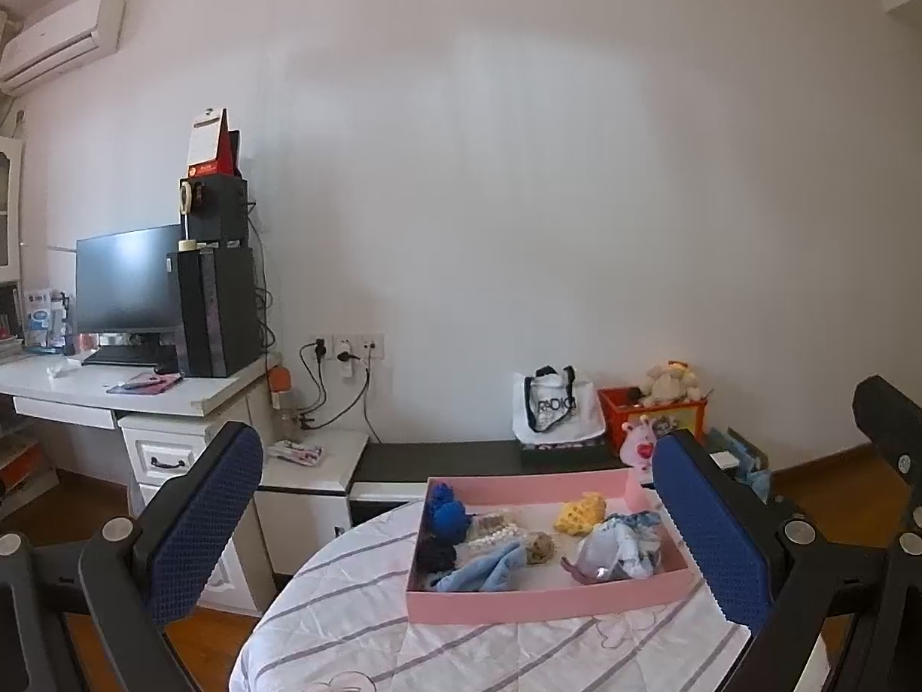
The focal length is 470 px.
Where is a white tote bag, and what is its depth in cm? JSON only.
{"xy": [555, 406], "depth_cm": 143.9}
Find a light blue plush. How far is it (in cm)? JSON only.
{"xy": [488, 572], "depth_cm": 41.5}
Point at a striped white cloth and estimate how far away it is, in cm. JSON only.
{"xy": [338, 667], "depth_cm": 31.9}
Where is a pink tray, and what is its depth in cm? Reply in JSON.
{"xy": [672, 583], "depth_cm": 38.0}
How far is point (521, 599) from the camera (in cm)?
38.2
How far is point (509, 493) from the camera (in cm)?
62.5
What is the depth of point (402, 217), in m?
1.52
